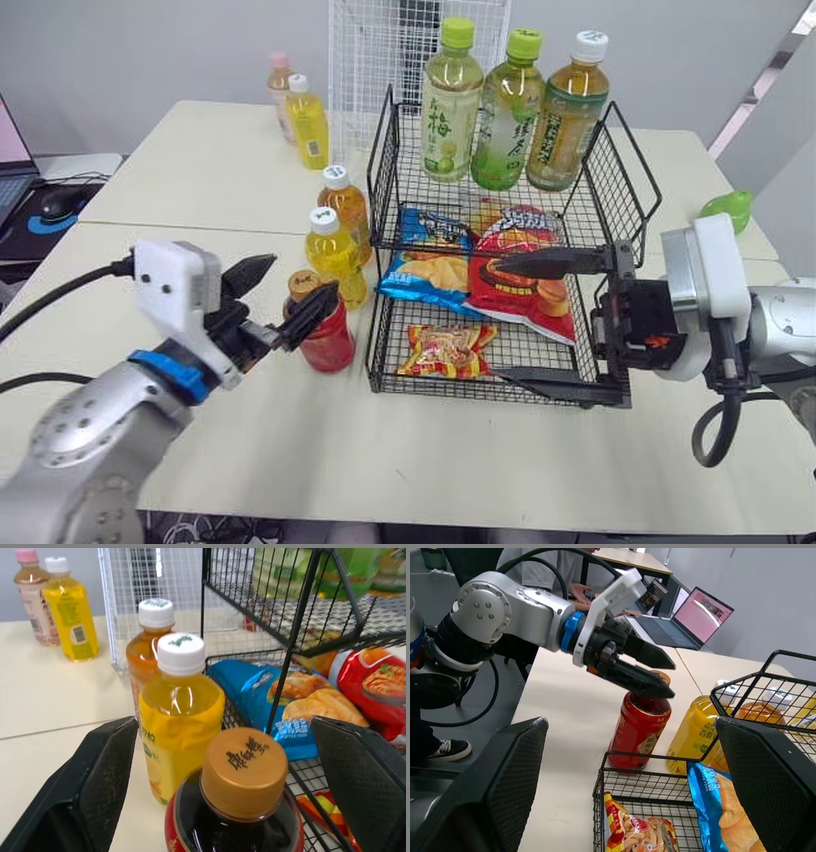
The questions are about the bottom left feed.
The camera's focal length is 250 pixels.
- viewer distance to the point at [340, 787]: 7.9 cm
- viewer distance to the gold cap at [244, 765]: 7.9 cm
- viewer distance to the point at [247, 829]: 8.2 cm
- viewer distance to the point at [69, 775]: 6.1 cm
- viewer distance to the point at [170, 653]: 14.4 cm
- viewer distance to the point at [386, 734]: 24.1 cm
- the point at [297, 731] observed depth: 22.8 cm
